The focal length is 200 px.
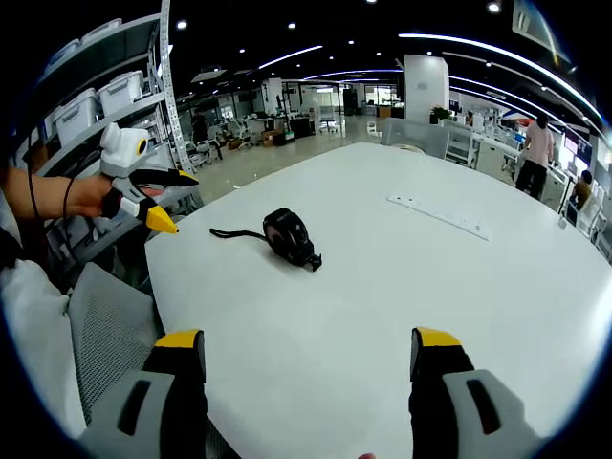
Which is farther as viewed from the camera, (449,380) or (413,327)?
(413,327)

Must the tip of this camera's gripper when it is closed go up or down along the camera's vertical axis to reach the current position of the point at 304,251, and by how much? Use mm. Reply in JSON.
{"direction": "up", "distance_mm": 37}

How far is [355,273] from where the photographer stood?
1.073 feet

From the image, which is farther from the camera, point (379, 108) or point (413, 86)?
point (379, 108)

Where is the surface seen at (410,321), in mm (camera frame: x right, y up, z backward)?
(142, -119, -241)

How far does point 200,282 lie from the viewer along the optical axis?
33.6 cm

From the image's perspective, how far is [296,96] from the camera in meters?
5.22

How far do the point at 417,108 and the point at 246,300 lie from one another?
5536 mm

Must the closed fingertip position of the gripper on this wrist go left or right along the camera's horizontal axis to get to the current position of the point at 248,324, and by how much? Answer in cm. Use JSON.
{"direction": "left", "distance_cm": 9.3}

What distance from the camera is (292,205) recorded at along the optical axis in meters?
0.53

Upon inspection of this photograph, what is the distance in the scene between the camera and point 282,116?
4774 millimetres

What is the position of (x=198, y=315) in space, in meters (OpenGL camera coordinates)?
(-0.183, -0.129, -0.280)

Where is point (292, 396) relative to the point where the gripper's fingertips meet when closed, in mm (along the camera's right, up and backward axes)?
(-24, -123, -56)

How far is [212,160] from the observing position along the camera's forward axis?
4.46 metres

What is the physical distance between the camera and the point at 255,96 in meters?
5.20

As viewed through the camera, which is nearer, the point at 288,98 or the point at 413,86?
the point at 413,86

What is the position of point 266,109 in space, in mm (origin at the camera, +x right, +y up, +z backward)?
(-1321, 3904, -5210)

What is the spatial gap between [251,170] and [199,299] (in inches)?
132.95

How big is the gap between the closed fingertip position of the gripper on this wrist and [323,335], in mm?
139

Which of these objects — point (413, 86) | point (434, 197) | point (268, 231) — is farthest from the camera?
point (413, 86)

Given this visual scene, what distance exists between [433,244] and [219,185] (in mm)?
3246

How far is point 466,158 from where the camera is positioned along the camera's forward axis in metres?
2.02

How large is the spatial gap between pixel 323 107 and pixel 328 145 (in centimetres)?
217.8

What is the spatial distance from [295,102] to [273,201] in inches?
245.50

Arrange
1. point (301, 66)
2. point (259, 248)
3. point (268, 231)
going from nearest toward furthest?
point (268, 231)
point (259, 248)
point (301, 66)

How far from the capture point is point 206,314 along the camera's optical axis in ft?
0.92

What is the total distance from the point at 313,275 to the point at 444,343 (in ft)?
0.86
